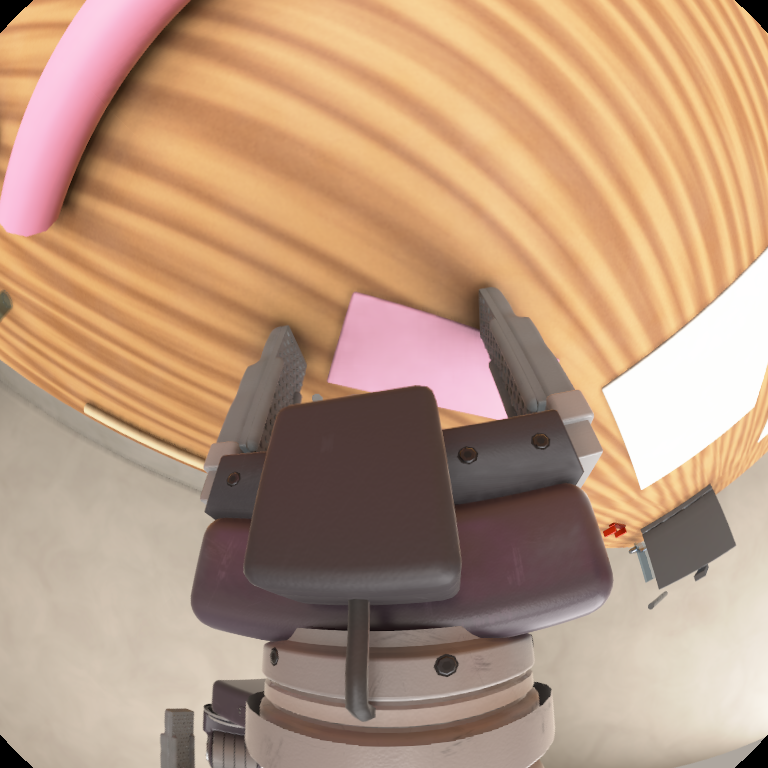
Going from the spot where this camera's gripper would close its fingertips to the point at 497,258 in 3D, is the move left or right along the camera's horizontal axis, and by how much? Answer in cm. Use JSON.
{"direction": "right", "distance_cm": 5.2}

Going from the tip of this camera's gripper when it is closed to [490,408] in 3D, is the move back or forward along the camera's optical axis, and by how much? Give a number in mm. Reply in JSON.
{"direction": "forward", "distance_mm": 42}

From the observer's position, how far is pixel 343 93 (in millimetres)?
82

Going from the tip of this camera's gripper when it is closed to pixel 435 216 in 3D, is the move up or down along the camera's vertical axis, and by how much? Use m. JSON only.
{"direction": "up", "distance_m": 0.043}

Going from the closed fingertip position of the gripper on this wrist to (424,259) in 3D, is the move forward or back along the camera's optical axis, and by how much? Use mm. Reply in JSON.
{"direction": "back", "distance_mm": 22}

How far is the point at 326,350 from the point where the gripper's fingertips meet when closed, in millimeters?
36

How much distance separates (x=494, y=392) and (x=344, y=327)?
10.1 cm

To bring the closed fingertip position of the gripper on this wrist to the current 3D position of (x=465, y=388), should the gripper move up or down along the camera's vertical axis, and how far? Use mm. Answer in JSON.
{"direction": "down", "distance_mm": 31}

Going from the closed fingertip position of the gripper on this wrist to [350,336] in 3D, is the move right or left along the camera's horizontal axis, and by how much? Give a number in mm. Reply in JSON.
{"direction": "left", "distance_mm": 18}

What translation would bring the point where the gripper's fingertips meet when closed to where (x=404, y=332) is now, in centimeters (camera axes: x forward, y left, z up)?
(0.2, -0.9, -0.2)

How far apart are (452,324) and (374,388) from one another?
0.060 meters

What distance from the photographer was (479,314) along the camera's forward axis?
0.153 m

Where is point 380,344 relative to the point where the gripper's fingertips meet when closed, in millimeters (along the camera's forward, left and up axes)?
(6, 3, -8)

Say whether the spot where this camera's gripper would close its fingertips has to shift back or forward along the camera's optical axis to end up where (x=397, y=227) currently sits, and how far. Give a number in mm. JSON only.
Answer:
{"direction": "back", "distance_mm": 33}

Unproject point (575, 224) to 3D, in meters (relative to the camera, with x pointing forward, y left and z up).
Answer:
(0.116, -0.091, 0.076)

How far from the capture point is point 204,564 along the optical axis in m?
0.057

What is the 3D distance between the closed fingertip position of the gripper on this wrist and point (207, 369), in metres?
0.115

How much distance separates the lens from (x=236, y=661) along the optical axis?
50.03 inches

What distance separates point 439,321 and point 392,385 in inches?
1.93

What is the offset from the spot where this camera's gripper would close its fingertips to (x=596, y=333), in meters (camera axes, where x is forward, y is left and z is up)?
(0.004, -0.129, 0.003)
